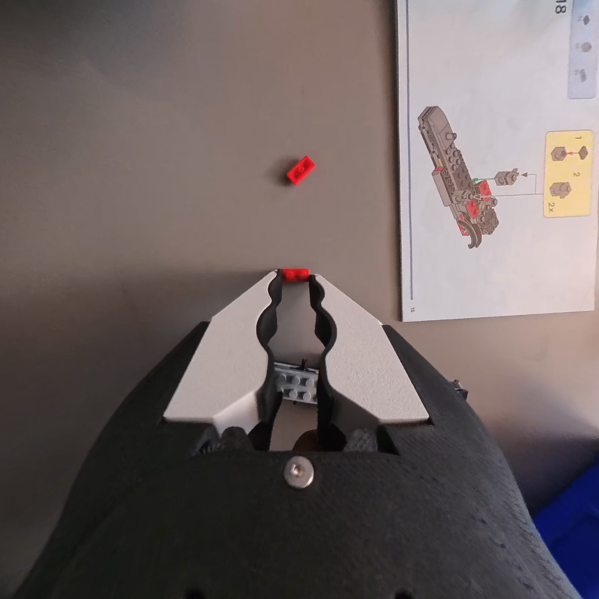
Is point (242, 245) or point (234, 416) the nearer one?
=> Point (234, 416).
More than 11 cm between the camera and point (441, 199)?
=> Yes.
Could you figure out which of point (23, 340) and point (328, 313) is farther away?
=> Point (23, 340).
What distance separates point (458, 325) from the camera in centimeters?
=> 16.2 cm.
